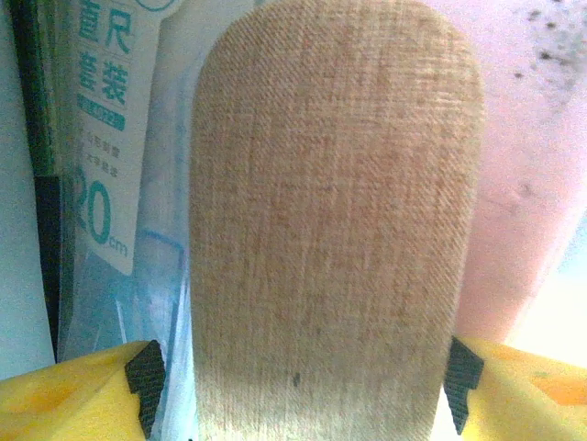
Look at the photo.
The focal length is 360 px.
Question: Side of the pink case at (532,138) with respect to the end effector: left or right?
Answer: I'd say right.

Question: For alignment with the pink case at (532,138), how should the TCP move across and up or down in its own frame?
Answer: Shift 5.1 centimeters to the right and 5.4 centimeters up.

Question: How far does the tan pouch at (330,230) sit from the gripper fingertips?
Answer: Roughly 3.8 centimeters.

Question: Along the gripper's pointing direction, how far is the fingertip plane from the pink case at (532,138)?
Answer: 1.2 centimeters along the approach axis.

